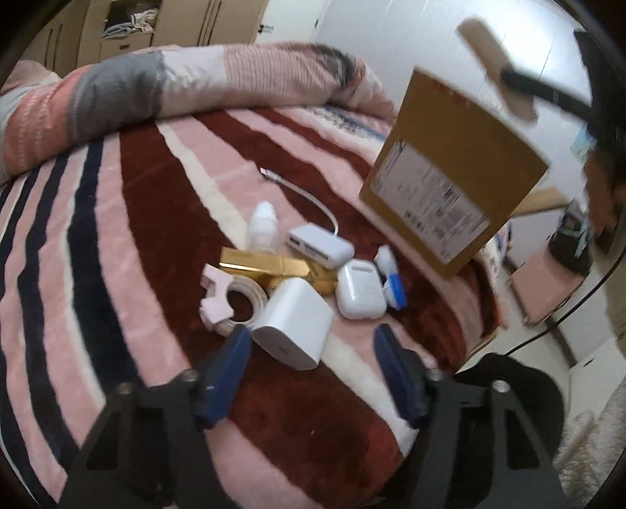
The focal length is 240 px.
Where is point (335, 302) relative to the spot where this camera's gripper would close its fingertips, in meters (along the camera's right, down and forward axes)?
(0.018, -0.006, 0.054)

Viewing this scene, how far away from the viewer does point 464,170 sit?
177 millimetres

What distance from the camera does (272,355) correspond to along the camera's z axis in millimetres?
139

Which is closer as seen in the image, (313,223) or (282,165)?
(313,223)

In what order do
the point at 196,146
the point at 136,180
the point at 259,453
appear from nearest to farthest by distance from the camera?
the point at 259,453
the point at 136,180
the point at 196,146

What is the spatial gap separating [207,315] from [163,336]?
35 mm

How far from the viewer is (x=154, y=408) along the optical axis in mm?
54

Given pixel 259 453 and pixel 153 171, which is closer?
pixel 259 453

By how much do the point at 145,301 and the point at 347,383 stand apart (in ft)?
0.48

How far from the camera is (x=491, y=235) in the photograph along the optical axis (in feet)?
0.60

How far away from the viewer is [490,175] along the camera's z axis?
158 millimetres

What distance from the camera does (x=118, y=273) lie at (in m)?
0.13

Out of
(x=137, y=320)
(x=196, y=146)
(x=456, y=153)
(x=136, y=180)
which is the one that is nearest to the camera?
(x=137, y=320)

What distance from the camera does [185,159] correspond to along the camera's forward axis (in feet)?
0.81

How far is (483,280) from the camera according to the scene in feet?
0.92

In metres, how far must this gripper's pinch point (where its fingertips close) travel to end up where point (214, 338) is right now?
0.06

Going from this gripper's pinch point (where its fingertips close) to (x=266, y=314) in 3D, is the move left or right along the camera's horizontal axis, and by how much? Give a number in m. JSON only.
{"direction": "left", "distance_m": 0.026}

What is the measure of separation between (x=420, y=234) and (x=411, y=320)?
104 millimetres

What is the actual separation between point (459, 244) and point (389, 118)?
0.85 m

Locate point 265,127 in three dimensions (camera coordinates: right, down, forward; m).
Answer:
(-0.086, -0.252, 0.380)

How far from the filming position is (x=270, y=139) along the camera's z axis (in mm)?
339

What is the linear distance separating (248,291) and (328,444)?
11.2 centimetres

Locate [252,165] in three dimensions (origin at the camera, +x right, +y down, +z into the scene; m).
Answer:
(-0.072, -0.120, 0.265)

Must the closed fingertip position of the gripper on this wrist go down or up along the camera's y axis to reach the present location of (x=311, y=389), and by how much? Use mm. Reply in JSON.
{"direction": "down", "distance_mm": 42}

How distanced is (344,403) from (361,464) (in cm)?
4.6

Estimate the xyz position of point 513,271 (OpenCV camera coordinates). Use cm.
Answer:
(173.9, 4.9, 154.1)

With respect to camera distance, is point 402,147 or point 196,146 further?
point 196,146
